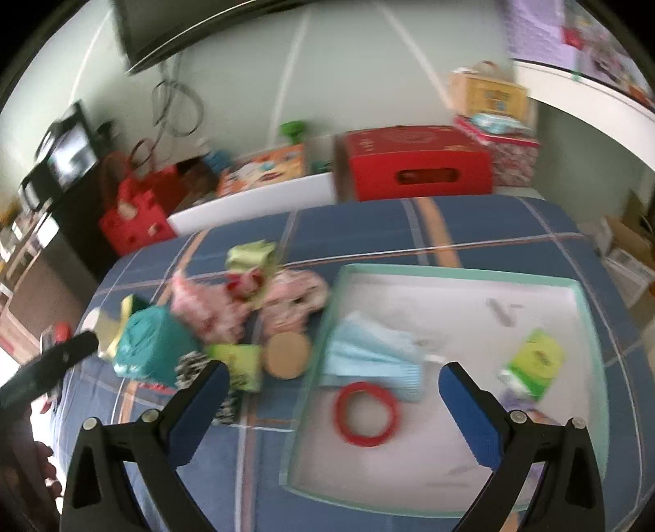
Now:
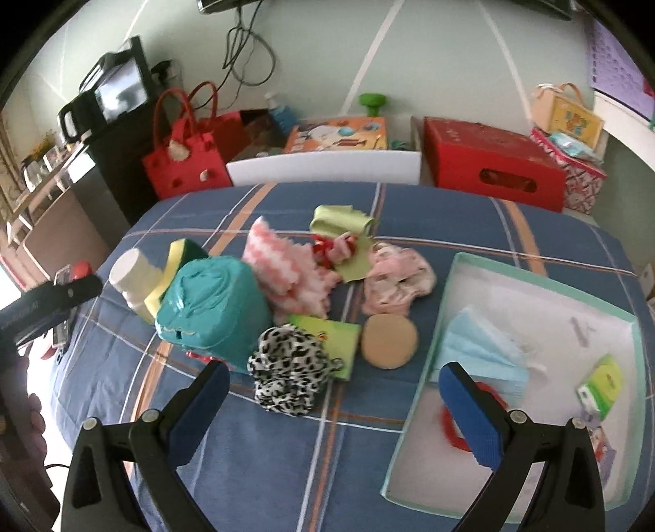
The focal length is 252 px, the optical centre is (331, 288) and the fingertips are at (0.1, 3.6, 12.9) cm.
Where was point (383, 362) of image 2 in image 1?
[281, 373]
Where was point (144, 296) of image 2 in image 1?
[108, 345]
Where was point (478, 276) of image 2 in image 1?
[373, 282]
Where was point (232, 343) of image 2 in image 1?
[163, 371]
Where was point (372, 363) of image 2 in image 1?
[274, 375]
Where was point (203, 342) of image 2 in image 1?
[143, 372]
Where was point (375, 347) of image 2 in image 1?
[276, 361]
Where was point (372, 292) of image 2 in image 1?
[270, 316]
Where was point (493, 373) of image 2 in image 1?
[381, 372]
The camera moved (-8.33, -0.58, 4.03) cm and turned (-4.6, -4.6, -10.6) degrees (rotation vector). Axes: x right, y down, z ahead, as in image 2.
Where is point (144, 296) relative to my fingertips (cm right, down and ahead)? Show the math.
In image 1: (108, 345)
Lens distortion: too large to triangulate
Estimated depth ~ 21.7 cm
Right of the camera ~ -20.2 cm
Down from the camera ~ 0.8 cm
Offset = (right, down, depth) - fingertips = (-20.2, 0.8, 21.7) - (0.1, 3.6, 12.9) = (-20.3, -2.8, 8.8) cm
Is that point where the fingertips would close? no
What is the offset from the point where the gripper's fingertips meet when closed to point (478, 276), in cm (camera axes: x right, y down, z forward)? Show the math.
In image 1: (373, 282)
Lens distortion: too large to triangulate
Estimated depth ~ 23.6 cm
Right of the camera ~ 15.7 cm
Down from the camera ~ -1.3 cm
Offset = (right, down, depth) - fingertips = (15.7, -1.3, 23.6) - (0.1, 3.6, 12.9) = (15.6, -4.9, 10.7) cm
Is that point where the fingertips would close? no
